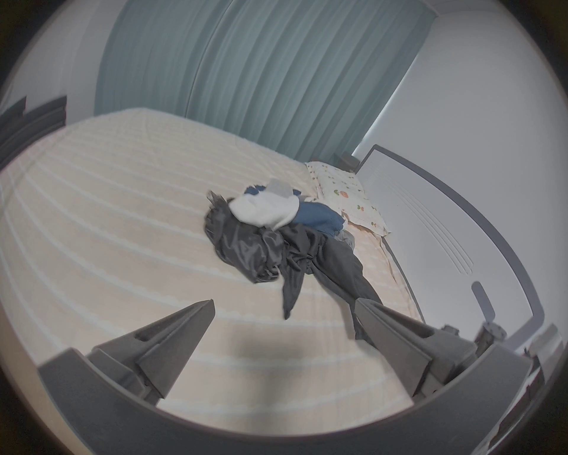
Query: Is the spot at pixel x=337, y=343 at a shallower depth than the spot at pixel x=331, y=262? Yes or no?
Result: yes
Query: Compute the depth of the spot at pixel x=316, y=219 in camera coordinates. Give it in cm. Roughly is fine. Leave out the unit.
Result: 42
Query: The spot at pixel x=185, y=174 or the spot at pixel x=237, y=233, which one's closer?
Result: spot at pixel x=237, y=233
